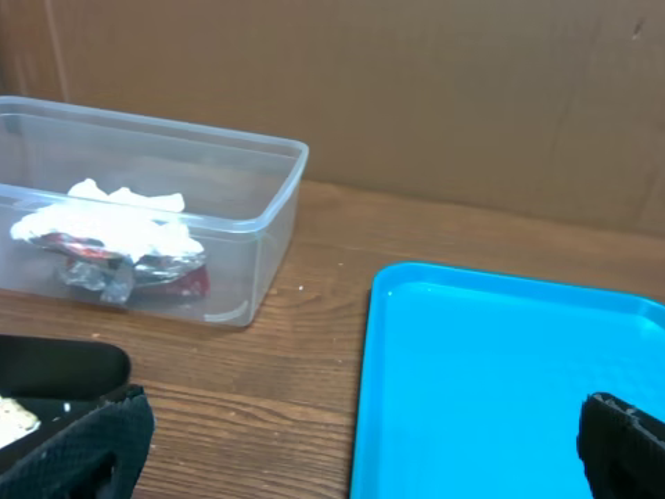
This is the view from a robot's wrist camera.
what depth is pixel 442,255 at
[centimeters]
It's 47.8 cm away.

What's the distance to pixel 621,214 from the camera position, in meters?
Somewhere near 0.579 m.

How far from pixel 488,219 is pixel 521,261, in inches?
roughly 3.9 in

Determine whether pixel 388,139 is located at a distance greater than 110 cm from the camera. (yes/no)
no

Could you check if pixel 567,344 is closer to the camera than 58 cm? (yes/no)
yes

